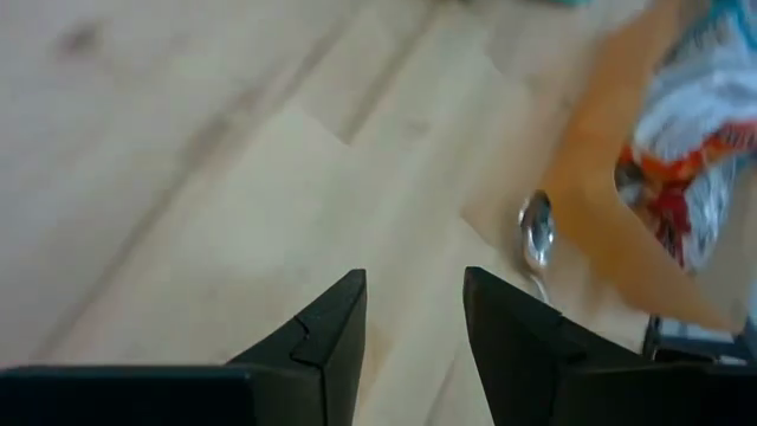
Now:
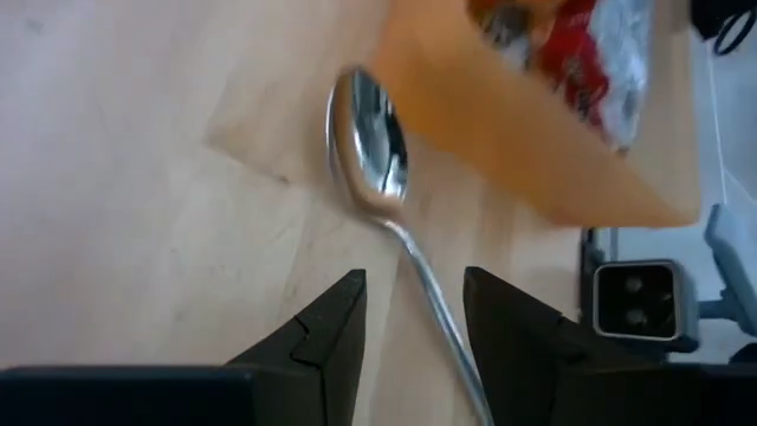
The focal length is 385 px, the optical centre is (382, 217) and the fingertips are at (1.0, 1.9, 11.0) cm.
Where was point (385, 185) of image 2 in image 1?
[539, 256]
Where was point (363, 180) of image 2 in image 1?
[528, 251]
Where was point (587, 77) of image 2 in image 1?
[676, 225]
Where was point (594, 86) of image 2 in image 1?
[680, 230]
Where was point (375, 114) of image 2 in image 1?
[544, 219]
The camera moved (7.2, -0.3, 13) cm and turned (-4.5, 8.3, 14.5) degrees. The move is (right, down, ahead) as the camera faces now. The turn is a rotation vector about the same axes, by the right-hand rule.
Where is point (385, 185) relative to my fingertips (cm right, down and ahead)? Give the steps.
Match in image 1: (539, 256)
Lens distortion: small
Without the rotation = (539, 256) rotated by (4.5, -8.3, -14.5) degrees = (478, 193)
Shift in x = 478 − 385 = 93 px
Pixels from centre = 478 − 382 = 96 px
Depth = (focal length × move right − pixels from centre × move ahead) / shift = (385 × 7.2 − 96 × 13) / 93 = (2772 − 1248) / 93 = 1524 / 93 = 16.4 cm
Right of the camera = (x − centre x) × depth / focal length = (385 − 382) × 16.4 / 385 = 0.1 cm
Down from the camera = (y − centre y) × depth / focal length = (185 − 217) × 16.4 / 385 = -1.4 cm
Offset = (right, down, depth) − fingertips = (0.1, -1.4, 16.4) − (1.0, 1.9, 11.0) = (-0.9, -3.3, 5.4) cm
Between the fingers? no
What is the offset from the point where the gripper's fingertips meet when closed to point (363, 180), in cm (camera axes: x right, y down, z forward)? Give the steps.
Match in image 1: (528, 251)
Lens distortion: small
Without the rotation = (528, 251) rotated by (4.5, -8.3, -14.5) degrees = (468, 191)
Shift in x = 468 − 363 = 105 px
Pixels from centre = 468 − 382 = 86 px
Depth = (focal length × move right − pixels from centre × move ahead) / shift = (385 × 7.2 − 86 × 13) / 105 = (2772 − 1118) / 105 = 1654 / 105 = 15.8 cm
Right of the camera = (x − centre x) × depth / focal length = (363 − 382) × 15.8 / 385 = -0.8 cm
Down from the camera = (y − centre y) × depth / focal length = (180 − 217) × 15.8 / 385 = -1.5 cm
Offset = (right, down, depth) − fingertips = (-0.8, -1.5, 15.8) − (1.0, 1.9, 11.0) = (-1.8, -3.4, 4.8) cm
Between the fingers? no
